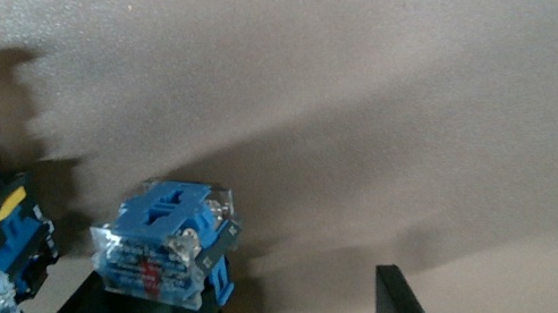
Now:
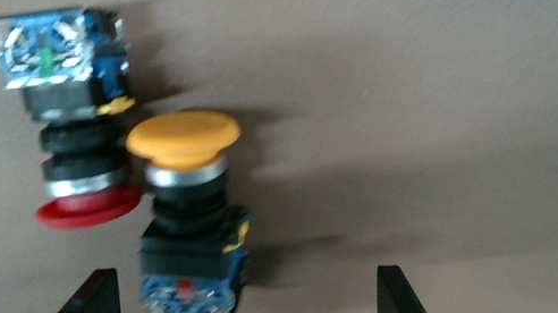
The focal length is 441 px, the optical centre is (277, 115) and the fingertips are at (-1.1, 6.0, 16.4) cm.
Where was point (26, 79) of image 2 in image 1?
out of view
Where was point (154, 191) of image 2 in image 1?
out of view
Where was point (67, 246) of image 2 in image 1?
out of view
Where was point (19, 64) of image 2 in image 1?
out of view
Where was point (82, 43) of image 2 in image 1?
out of view
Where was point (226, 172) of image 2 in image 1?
out of view
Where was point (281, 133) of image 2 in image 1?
[45, 72]
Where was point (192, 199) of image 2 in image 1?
out of view
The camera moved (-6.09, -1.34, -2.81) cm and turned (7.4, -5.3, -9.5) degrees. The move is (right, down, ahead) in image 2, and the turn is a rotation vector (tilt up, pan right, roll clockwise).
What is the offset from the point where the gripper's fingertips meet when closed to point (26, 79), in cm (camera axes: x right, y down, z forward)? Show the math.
In image 1: out of view, so can't triangulate
Depth by eye ≈ 15.1 cm
Right of the camera = (x − centre x) × depth / focal length = (26 − 277) × 15.1 / 441 = -8.6 cm
Down from the camera = (y − centre y) × depth / focal length = (79 − 115) × 15.1 / 441 = -1.2 cm
From the fingertips = (right, down, depth) − fingertips = (-8.6, -1.2, 15.1) − (-1.1, 6.0, 16.4) = (-7.5, -7.2, -1.3) cm
Would the fingertips close on that exact spot? no
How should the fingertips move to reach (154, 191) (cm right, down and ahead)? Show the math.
In image 1: out of view, so can't triangulate
Depth by eye ≈ 15.8 cm
Right of the camera = (x − centre x) × depth / focal length = (154 − 277) × 15.8 / 441 = -4.4 cm
Down from the camera = (y − centre y) × depth / focal length = (191 − 115) × 15.8 / 441 = 2.7 cm
From the fingertips = (right, down, depth) − fingertips = (-4.4, 2.7, 15.8) − (-1.1, 6.0, 16.4) = (-3.3, -3.3, -0.6) cm
Would the fingertips close on that exact spot? no
